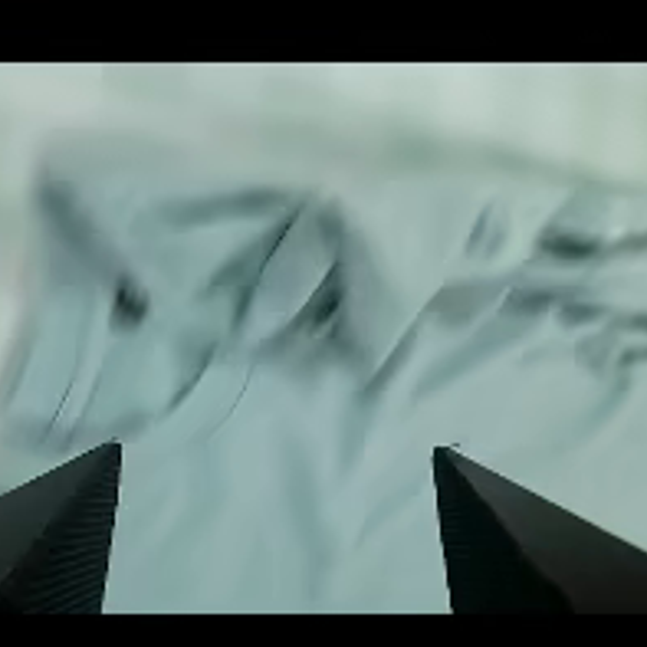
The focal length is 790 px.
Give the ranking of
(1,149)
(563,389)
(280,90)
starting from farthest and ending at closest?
(563,389)
(280,90)
(1,149)

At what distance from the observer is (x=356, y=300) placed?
16.69 inches

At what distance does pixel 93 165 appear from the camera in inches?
13.48

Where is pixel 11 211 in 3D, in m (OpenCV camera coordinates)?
(-0.128, -0.046, 0.320)

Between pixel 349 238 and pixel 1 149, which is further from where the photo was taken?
pixel 349 238

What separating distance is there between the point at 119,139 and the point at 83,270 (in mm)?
61

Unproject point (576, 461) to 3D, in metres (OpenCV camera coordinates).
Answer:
(0.169, 0.092, 0.532)

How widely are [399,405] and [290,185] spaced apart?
5.33 inches

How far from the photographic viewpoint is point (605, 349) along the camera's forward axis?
0.55 metres

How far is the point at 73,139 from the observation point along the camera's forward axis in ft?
1.10

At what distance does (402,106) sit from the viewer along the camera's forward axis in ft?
1.45

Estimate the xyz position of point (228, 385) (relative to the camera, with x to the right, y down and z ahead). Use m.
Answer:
(-0.046, 0.030, 0.379)

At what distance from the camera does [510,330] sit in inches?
19.40

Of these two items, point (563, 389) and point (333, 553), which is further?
point (563, 389)

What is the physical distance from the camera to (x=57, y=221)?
1.086 ft

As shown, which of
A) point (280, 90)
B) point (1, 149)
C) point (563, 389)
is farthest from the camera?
point (563, 389)

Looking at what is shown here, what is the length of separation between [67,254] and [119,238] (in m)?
0.03

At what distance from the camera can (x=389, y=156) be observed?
0.44 m

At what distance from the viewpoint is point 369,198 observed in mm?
431

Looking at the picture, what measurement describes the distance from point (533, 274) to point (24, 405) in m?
0.32

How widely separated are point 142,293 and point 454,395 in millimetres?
202

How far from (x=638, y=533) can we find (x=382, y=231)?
0.31 meters
